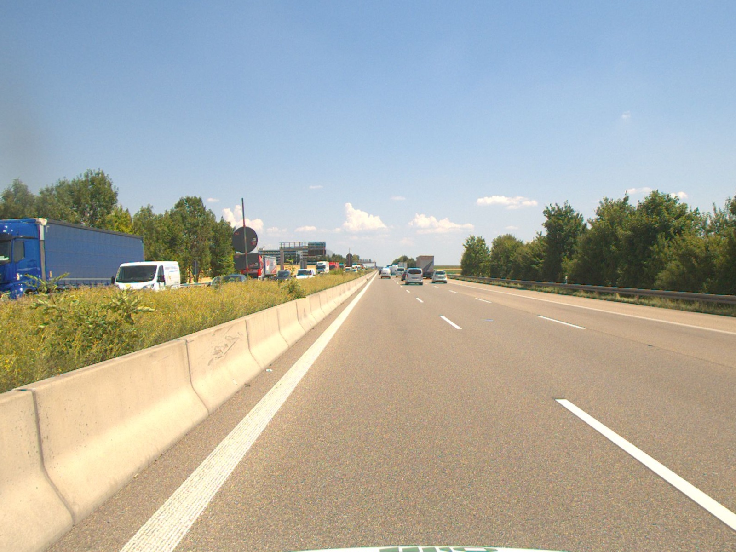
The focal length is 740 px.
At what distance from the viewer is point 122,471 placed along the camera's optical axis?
17.6ft

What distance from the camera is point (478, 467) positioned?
590 cm

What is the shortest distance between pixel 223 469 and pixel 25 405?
1.80m

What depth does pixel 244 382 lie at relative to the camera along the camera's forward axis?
10.0 meters

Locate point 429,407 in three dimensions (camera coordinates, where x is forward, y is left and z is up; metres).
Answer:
(8.45, -0.70, -1.43)

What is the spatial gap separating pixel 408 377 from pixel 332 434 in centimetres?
401

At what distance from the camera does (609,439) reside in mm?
6892

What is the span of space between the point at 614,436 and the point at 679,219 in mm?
43135

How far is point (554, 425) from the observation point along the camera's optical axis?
24.6ft

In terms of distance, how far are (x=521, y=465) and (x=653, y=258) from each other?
142 ft

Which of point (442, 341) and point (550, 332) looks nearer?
point (442, 341)

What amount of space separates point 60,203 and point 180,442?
57647 mm

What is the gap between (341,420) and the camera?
7797mm

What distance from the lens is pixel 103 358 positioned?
256 inches

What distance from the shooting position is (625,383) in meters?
10.4

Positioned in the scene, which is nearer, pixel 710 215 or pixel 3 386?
pixel 3 386

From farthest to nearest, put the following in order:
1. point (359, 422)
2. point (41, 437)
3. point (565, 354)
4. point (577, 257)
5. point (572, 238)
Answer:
point (572, 238), point (577, 257), point (565, 354), point (359, 422), point (41, 437)

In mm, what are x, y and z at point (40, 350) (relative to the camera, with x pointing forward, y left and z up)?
(5870, 2532, -548)

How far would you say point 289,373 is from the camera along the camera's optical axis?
11394mm

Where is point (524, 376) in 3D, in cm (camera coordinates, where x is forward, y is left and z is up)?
(1122, -238, -145)

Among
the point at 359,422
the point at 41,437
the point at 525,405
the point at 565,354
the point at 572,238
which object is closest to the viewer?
the point at 41,437

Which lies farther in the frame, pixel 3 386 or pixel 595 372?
pixel 595 372

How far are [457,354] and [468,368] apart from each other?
84.8 inches
